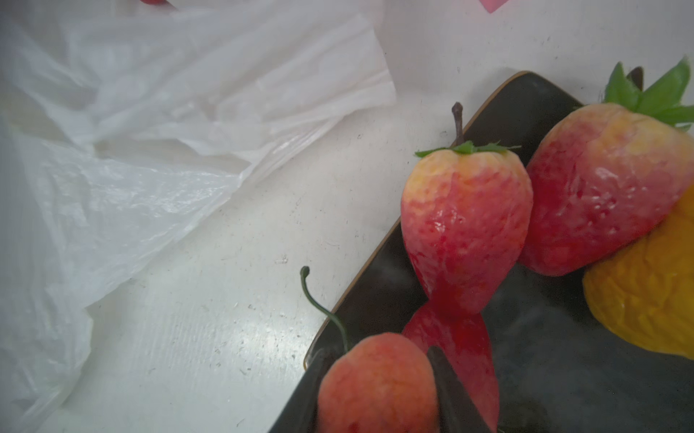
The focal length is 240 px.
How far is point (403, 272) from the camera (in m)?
0.140
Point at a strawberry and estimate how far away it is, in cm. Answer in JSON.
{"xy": [611, 167], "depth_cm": 9.4}
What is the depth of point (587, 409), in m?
0.133
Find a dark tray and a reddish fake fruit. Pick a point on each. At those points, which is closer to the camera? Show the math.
Dark tray: at (579, 381), depth ~ 13.4 cm
Reddish fake fruit: at (466, 205), depth ~ 9.3 cm
Depths: 9.3 < 13.4
Closer: reddish fake fruit
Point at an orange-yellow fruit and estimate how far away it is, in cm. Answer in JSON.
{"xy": [637, 286], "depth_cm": 10.1}
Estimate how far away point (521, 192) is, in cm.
9.7
